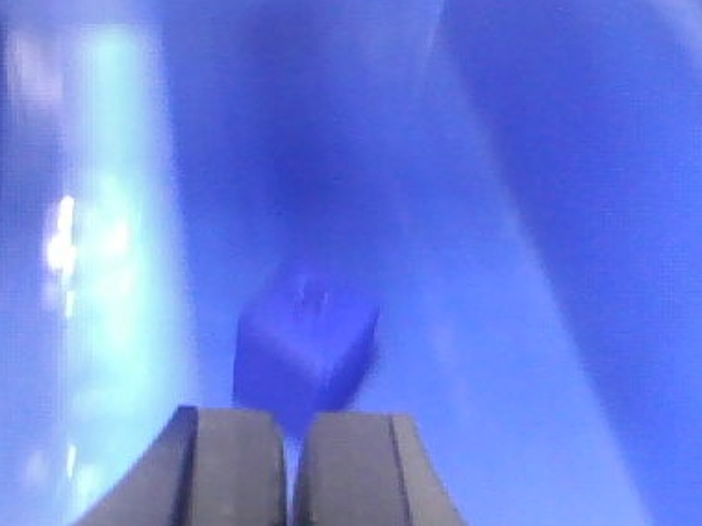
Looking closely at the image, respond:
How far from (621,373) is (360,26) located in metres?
0.29

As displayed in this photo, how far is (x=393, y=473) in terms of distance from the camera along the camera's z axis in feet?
0.34

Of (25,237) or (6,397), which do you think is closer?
(6,397)

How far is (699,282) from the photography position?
368 mm

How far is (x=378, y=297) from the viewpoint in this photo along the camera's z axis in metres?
0.47

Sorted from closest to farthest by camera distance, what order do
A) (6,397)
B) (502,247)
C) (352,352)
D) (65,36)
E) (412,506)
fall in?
(412,506), (352,352), (6,397), (502,247), (65,36)

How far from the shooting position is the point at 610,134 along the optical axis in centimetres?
42.2

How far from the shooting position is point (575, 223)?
45.4cm

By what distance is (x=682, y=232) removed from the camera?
1.234 feet

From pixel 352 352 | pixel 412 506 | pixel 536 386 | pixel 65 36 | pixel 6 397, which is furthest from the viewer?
pixel 65 36

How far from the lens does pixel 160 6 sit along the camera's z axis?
1.857 ft

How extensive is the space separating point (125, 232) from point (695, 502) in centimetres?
29.2

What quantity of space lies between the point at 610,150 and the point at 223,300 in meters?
0.19

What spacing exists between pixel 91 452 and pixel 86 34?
29.6cm

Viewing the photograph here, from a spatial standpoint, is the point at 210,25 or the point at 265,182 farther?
the point at 210,25

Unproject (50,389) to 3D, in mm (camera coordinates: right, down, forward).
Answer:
(-136, 58, 404)

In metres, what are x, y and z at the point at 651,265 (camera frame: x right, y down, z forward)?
(0.124, 0.001, 0.396)

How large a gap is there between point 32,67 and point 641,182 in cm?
35.8

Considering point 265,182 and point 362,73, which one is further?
point 362,73

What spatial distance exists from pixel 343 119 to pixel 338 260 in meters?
0.11

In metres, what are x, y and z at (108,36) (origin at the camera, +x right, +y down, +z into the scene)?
(-0.154, -0.144, 0.570)

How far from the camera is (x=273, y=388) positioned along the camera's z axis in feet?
1.23

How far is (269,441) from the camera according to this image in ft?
0.37
